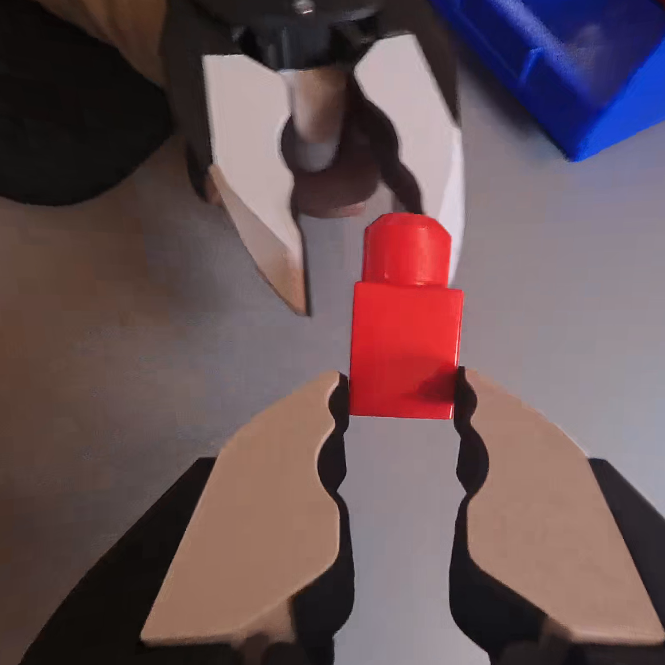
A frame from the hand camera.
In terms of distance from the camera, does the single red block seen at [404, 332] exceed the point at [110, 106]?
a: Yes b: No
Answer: b
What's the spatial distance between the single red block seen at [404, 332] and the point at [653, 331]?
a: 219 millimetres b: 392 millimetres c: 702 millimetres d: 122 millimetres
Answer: a
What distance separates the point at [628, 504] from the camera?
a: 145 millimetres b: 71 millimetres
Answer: b
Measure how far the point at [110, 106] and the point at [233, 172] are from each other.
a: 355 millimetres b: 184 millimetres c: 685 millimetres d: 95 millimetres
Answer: b
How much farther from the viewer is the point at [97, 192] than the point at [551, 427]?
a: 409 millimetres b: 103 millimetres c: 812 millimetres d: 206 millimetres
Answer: d
